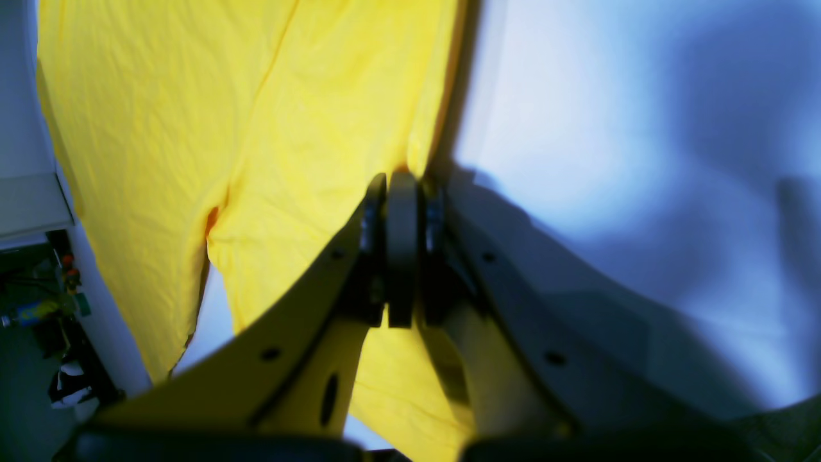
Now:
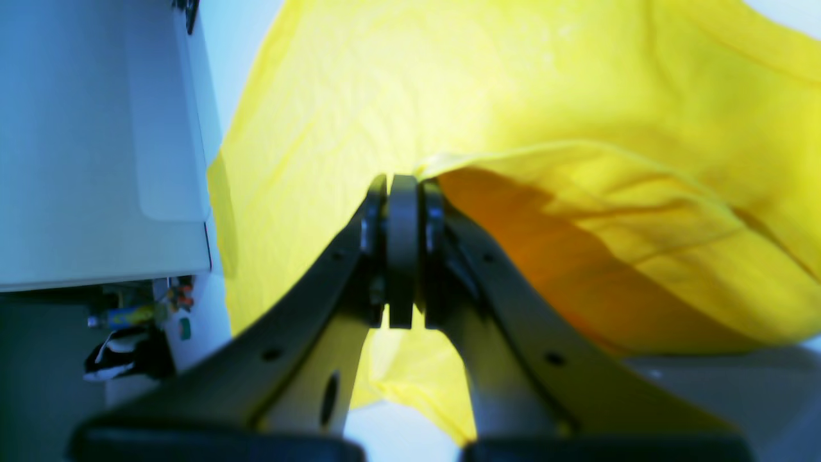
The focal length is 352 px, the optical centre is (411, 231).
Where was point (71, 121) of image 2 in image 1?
out of view
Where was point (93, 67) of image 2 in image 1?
out of view
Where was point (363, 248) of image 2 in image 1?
on the gripper
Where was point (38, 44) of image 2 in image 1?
out of view
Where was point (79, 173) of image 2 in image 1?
out of view
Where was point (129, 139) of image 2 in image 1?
out of view
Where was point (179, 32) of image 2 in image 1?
out of view
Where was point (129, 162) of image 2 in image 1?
out of view
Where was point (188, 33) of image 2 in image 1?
out of view
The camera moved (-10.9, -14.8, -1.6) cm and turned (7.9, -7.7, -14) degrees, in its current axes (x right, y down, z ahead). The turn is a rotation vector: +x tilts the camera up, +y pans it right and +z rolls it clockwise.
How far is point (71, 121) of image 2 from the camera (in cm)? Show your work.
In image 1: out of view, so can't triangulate
Depth by eye ~ 57.9 cm
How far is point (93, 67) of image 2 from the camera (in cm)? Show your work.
In image 1: out of view, so can't triangulate
Depth by eye ~ 62.5 cm
